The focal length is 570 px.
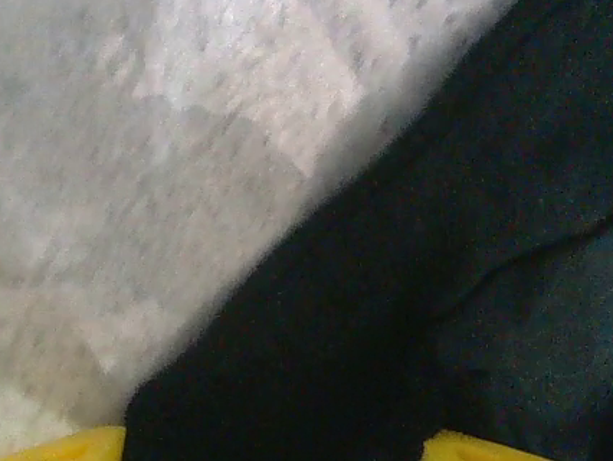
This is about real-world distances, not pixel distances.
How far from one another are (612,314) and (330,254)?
6.8 centimetres

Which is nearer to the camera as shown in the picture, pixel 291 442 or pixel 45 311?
pixel 45 311

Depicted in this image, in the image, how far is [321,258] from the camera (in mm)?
90

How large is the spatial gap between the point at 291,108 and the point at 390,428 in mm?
59

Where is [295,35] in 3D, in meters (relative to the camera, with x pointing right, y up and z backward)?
(-0.002, 0.025, -0.074)

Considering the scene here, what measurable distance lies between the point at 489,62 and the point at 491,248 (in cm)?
3.2

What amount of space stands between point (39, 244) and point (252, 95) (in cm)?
3.4

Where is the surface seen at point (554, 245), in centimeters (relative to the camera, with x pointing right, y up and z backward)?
(4.5, -0.3, -10.7)

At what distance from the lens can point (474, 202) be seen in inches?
3.84

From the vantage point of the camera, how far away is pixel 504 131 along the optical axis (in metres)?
0.094

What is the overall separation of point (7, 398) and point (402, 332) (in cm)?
6.5

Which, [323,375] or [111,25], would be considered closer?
[111,25]

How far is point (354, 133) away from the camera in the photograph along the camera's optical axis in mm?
84

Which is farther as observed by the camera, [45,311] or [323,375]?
[323,375]

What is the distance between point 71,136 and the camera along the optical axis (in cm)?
6.7

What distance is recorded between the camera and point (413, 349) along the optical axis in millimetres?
105

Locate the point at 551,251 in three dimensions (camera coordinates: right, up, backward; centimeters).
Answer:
(4.5, -0.4, -10.7)

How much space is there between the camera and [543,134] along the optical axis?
0.318ft

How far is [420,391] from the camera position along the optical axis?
0.348 feet

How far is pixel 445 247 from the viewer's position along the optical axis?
99mm

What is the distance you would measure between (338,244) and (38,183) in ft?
0.148
